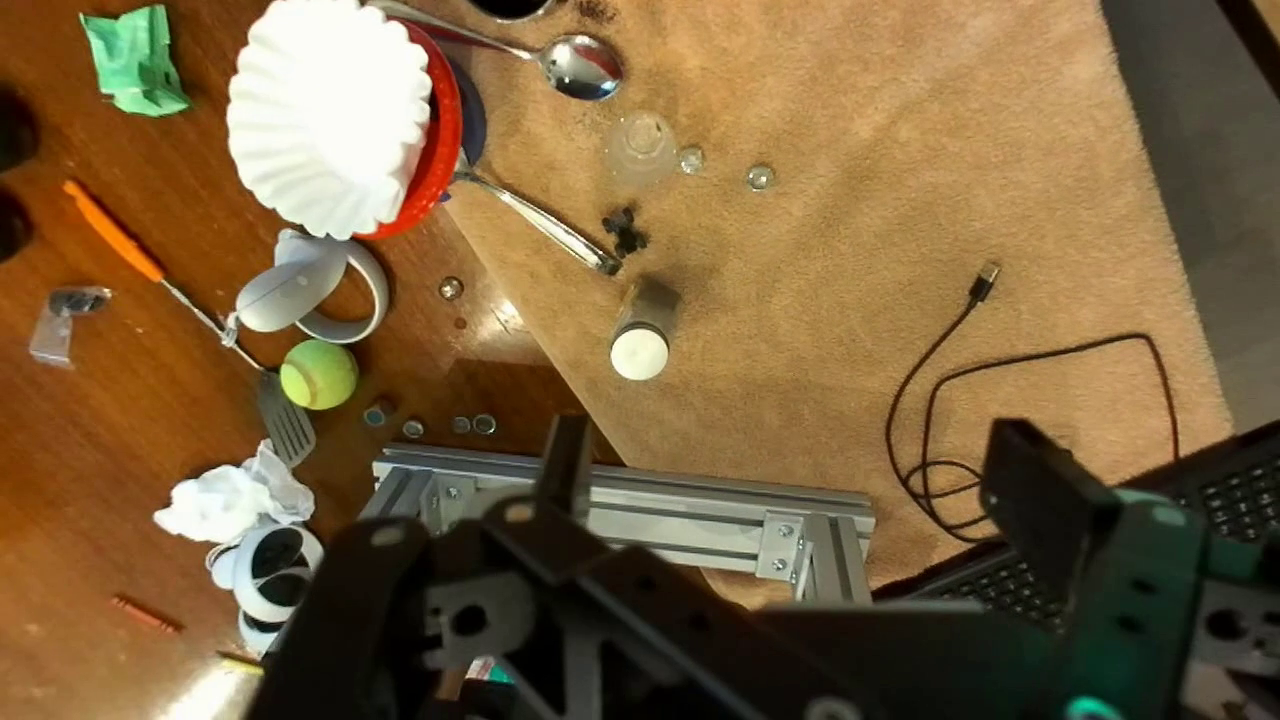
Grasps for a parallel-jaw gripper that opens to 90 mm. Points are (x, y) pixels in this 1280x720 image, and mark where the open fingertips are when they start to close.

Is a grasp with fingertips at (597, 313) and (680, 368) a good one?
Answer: Yes

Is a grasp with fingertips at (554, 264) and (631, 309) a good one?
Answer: No

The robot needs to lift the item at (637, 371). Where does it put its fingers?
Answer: [[601, 328], [682, 346]]

